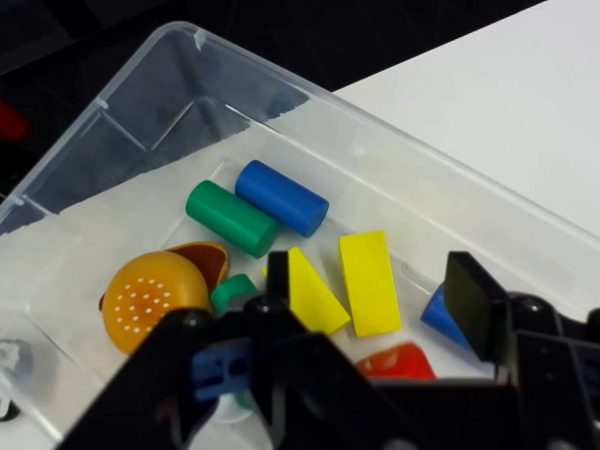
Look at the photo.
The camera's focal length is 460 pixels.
(1) As seen in the photo, which lies farther from the camera: the point at (562, 79) or the point at (120, 49)?
Solution: the point at (120, 49)
(2) Looking at this photo, what's the depth of the point at (134, 178)?
Solution: ~13.5 inches
(3) Given 4 inches, is the point at (157, 32) nearer the camera than that? Reply YES or NO.
Solution: NO
(4) What is the Euclidean distance between the point at (277, 382) and the point at (120, 49)?
Solution: ~65.0 inches
